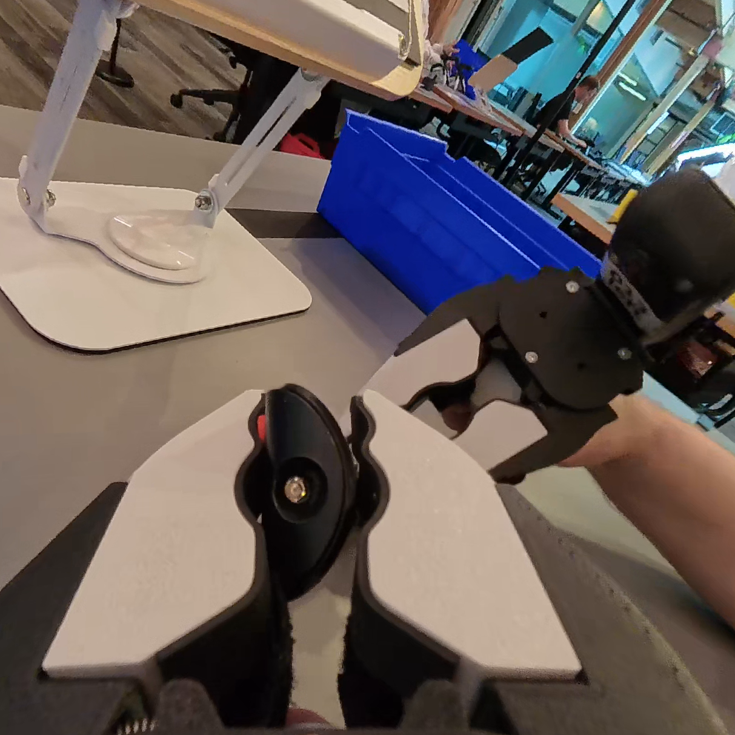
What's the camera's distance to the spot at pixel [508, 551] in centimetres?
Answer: 7.8
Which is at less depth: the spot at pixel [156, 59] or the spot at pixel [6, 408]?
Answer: spot at pixel [6, 408]
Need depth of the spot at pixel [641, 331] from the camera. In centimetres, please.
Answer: 24.7
